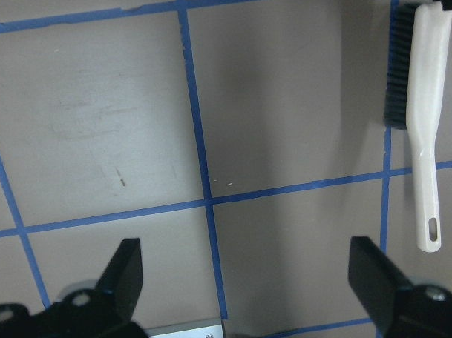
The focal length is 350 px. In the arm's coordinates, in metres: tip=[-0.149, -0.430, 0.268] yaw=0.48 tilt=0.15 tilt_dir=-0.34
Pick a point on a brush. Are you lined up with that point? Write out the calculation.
Brush: at (421, 28)
Spot straight below the gripper: (211, 121)
Offset right in the image ≈ 0.217 m
Offset up in the image ≈ 0.100 m
Image right, in the arm's axes = (cos(yaw), sin(yaw)) = (cos(0.48), sin(0.48)) = (0.887, 0.462)
Image up, in the arm's axes = (-sin(yaw), cos(yaw)) = (-0.462, 0.887)
Move = offset right · image right + offset up · image up = 0.217 · (0.887, 0.462) + 0.100 · (-0.462, 0.887) = (0.146, 0.189) m
New position = tip + move = (-0.149, -0.430) + (0.146, 0.189) = (-0.003, -0.241) m
Length of the move = √(0.146² + 0.189²) = 0.239 m
Lined up (within 0.02 m)? 0.239 ≥ 0.02, so no
